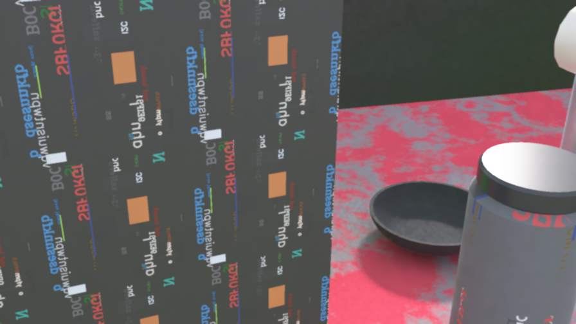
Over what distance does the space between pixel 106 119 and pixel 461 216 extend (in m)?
0.419

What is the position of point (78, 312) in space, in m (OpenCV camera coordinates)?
(-0.103, 0.074, 0.334)

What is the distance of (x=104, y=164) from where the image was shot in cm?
30.6

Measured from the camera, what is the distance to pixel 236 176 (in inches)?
13.19

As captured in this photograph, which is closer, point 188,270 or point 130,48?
point 130,48

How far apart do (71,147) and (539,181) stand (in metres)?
0.257

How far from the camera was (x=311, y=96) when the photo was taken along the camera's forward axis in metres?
0.332

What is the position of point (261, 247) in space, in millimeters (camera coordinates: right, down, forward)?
(-14, 45, 360)

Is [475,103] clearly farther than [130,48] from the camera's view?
Yes

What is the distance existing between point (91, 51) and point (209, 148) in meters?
0.072

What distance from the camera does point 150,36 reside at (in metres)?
0.289

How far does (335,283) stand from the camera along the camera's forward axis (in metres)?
0.554

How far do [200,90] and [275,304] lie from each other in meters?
0.137

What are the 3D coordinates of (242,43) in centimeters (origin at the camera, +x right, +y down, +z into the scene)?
(-2.0, -5.3, 30.7)

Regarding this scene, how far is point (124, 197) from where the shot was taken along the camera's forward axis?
0.317 metres

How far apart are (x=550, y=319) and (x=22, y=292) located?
30.4 centimetres

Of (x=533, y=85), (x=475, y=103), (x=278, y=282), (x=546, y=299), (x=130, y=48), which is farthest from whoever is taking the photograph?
(x=533, y=85)

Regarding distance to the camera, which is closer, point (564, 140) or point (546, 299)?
point (546, 299)

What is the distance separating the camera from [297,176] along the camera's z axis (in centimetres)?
34.9

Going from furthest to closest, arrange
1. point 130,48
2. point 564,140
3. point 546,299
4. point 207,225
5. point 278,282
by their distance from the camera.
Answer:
point 564,140 > point 546,299 > point 278,282 > point 207,225 > point 130,48

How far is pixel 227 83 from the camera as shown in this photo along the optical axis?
0.312m

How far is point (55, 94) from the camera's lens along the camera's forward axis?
28.5cm

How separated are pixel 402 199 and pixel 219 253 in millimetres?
331
